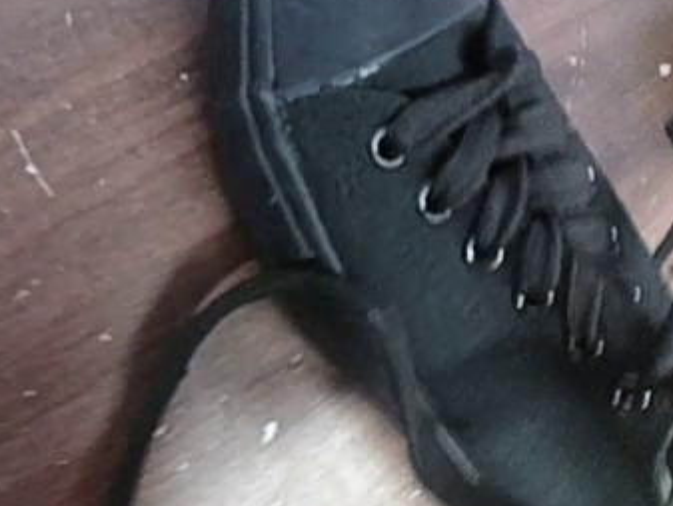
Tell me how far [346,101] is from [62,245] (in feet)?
0.24

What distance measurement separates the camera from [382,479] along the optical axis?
0.18m

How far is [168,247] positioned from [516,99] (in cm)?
9.1

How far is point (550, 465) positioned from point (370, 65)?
0.10m

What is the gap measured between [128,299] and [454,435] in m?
0.08

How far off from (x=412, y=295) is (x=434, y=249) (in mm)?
11

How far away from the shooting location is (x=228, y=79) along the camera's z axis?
0.486ft

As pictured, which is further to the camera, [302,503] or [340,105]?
[302,503]

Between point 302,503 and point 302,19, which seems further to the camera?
point 302,503

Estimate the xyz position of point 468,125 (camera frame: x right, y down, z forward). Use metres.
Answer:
(0.030, -0.029, 0.148)

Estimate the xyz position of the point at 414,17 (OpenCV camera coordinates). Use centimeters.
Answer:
(1.9, -5.4, 14.9)

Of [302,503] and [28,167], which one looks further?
[302,503]

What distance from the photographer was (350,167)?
14.4cm

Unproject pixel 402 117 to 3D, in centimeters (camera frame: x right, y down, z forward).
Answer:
(1.5, -3.0, 14.4)

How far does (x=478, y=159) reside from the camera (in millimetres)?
147

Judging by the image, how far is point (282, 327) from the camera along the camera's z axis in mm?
171

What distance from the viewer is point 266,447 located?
16.5 cm

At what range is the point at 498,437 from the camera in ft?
0.48

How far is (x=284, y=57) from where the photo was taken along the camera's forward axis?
5.55 inches

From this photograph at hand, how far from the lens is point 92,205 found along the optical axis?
0.502 feet
